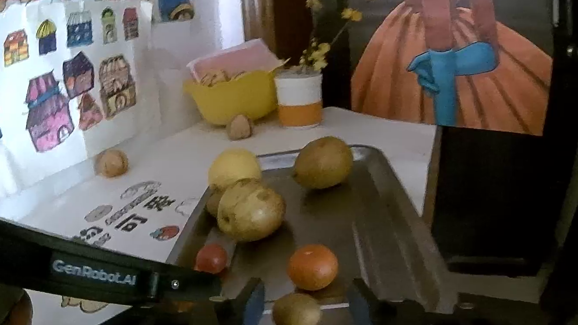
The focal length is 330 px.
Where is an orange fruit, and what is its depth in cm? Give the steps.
Position in the image: (313, 266)
Edge pixels: (295, 285), (330, 250)
Span in the image = sqrt((330 - 295)^2 + (285 - 250)^2) = 49 px
Physical span ≈ 3.2 cm
Depth = focal length * physical span / span in the image = 330 * 3.2 / 49 = 21.6 cm
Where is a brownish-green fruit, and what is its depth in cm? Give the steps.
Position in the image: (323, 164)
Edge pixels: (294, 162), (352, 162)
Span in the image = 352 - 294 = 58 px
Physical span ≈ 5.9 cm
Depth = focal length * physical span / span in the image = 330 * 5.9 / 58 = 33.6 cm
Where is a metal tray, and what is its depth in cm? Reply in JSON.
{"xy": [367, 219], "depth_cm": 28.4}
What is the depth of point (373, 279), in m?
0.216
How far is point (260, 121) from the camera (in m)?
0.614
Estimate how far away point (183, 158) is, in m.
0.479
